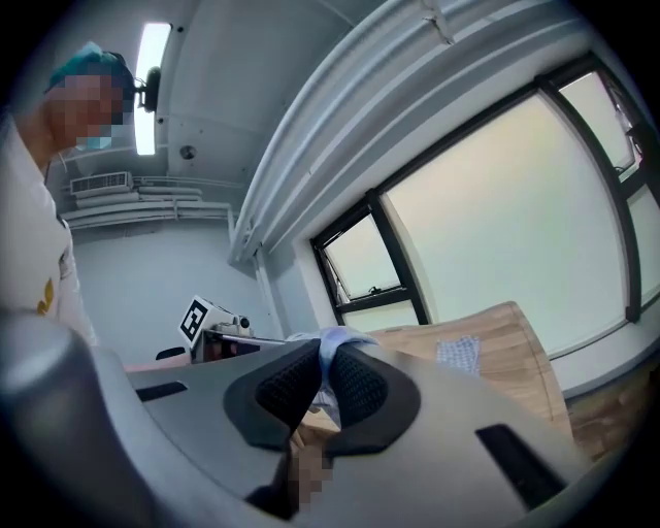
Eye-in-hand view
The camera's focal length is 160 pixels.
**Please compare the point at (361, 157) and the point at (234, 218) and say which is nearer to the camera.**
point at (361, 157)

**What's the depth to the point at (426, 330)? Answer in feet.**
2.3

**Depth check: is the point at (217, 193) in front of the point at (452, 137) from the camera's point of view? Write 1 for yes and 0 for no.**
0

**What's the camera depth reading for the point at (195, 199)? Answer in feet.**
5.5

